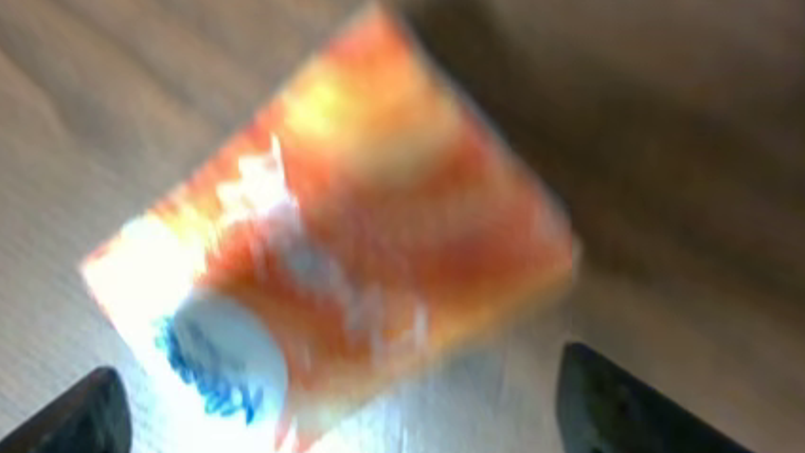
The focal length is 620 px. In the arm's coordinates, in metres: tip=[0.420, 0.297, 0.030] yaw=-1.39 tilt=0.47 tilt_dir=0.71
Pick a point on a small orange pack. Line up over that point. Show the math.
Small orange pack: pixel (330, 251)
Spot straight below the gripper: (332, 394)
Offset right in the picture ≈ 0.000 m
Offset up in the picture ≈ 0.024 m
Picture right, in the arm's axes = (cos(yaw), sin(yaw)) = (cos(-1.39), sin(-1.39)) = (0.180, -0.984)
Picture up, in the arm's axes = (-sin(yaw), cos(yaw)) = (0.984, 0.180)
Move = offset right * picture right + offset up * picture up = 0.000 * (0.180, -0.984) + 0.024 * (0.984, 0.180) = (0.024, 0.004) m
New position = tip + move = (0.420, 0.297) + (0.024, 0.004) = (0.444, 0.301) m
Length of the move = sqrt(0.024^2 + 0.004^2) = 0.024 m
Lined up before the move (within 0.02 m)? 0.024 >= 0.02, so no
